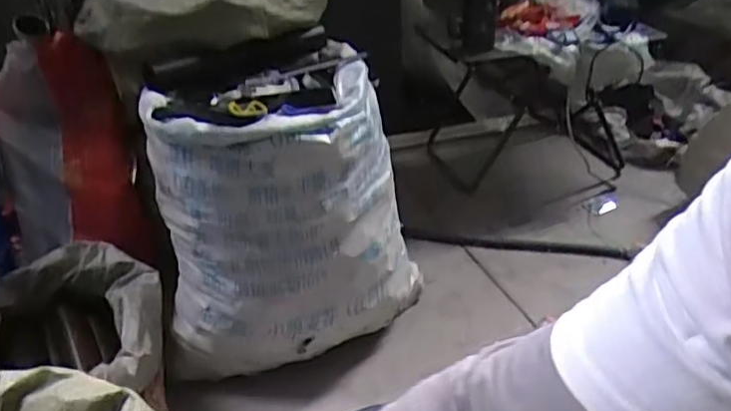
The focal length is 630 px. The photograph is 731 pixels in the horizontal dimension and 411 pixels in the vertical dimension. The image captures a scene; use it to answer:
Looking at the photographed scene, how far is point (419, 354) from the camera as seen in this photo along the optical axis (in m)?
1.24

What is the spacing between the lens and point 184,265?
105.6cm

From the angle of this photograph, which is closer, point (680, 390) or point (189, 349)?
point (680, 390)

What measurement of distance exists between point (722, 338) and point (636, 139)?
1.61 meters

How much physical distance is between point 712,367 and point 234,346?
0.88m

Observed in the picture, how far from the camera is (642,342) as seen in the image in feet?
0.93

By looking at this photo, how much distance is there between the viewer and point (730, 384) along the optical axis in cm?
25.9

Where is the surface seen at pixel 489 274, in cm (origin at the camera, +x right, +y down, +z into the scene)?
(26.8, 15.0, 137.7)

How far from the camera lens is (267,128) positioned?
35.25 inches

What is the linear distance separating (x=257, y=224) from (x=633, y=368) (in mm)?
745

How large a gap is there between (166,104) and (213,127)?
0.542 feet

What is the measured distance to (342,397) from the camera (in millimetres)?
1141

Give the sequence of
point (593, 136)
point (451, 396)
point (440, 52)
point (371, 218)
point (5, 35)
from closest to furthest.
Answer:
point (451, 396) < point (371, 218) < point (5, 35) < point (440, 52) < point (593, 136)

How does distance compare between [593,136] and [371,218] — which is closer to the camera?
[371,218]

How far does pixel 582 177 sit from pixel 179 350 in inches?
42.06

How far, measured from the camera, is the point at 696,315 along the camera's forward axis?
0.26 m

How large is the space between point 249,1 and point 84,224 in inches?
21.44

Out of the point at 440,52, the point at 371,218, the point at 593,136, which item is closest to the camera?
the point at 371,218

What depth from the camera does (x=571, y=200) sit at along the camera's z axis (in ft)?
5.14

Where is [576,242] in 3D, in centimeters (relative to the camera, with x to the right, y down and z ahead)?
(47.8, 8.5, 144.0)

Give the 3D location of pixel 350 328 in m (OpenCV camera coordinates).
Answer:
(-0.026, 0.217, 1.118)

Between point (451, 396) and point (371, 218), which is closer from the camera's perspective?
point (451, 396)

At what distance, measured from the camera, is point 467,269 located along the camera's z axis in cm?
137.4
